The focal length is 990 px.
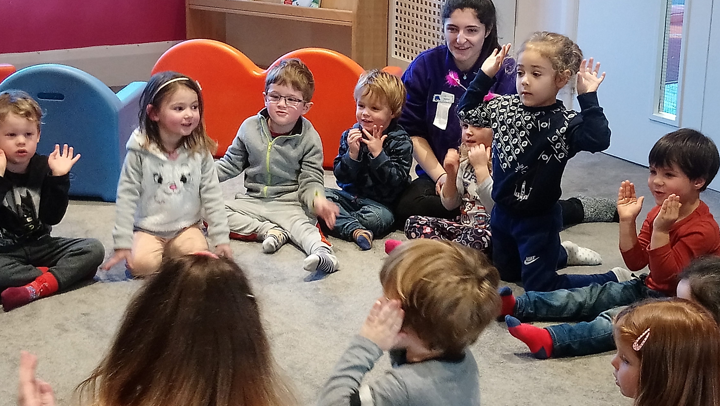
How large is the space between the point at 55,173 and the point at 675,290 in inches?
72.1

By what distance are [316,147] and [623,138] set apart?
162 centimetres

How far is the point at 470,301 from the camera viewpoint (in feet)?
5.23

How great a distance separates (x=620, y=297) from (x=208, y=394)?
1898 millimetres

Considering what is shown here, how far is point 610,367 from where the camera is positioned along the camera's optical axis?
8.72ft

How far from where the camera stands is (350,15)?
488 centimetres

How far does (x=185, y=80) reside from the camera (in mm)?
3094

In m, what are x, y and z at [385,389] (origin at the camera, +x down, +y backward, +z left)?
(0.30, -1.60, -0.04)

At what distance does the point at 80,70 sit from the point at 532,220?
2438 mm

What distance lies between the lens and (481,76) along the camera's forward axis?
3143 mm

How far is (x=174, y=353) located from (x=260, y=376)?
12 cm

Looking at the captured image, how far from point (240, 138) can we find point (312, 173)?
11.4 inches

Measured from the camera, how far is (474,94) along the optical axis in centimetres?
317

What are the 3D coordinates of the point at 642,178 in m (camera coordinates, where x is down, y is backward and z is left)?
(-0.11, -4.21, -1.20)

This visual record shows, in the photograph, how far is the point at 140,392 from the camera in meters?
1.26

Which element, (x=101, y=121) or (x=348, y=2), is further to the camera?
(x=348, y=2)

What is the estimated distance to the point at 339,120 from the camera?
13.8ft

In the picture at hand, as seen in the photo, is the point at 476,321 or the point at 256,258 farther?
the point at 256,258

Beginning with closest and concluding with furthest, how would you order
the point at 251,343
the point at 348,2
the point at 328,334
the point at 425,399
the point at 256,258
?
1. the point at 251,343
2. the point at 425,399
3. the point at 328,334
4. the point at 256,258
5. the point at 348,2

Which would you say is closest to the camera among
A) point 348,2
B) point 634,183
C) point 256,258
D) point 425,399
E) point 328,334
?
point 425,399

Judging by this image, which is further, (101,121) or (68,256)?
(101,121)

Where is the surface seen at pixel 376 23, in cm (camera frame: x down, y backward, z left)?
(-90, -498, -8)

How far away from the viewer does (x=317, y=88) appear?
4140 mm
